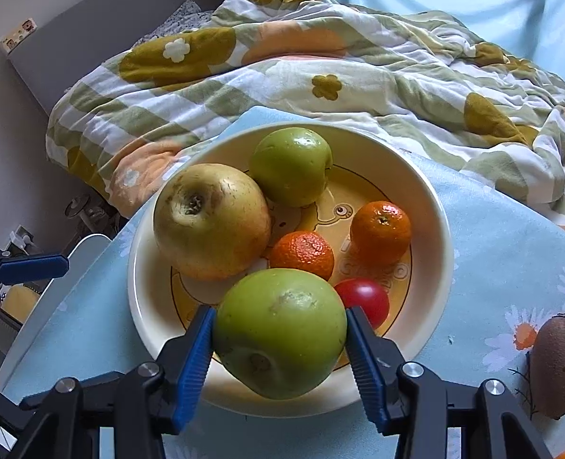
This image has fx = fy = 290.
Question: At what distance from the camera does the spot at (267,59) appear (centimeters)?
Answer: 65.1

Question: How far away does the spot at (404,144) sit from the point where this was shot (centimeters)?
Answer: 44.1

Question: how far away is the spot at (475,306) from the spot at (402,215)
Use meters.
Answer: 0.080

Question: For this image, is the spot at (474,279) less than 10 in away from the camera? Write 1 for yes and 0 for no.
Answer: 1

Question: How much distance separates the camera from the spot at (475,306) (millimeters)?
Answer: 154

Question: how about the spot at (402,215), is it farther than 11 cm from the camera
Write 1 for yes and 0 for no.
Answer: 1

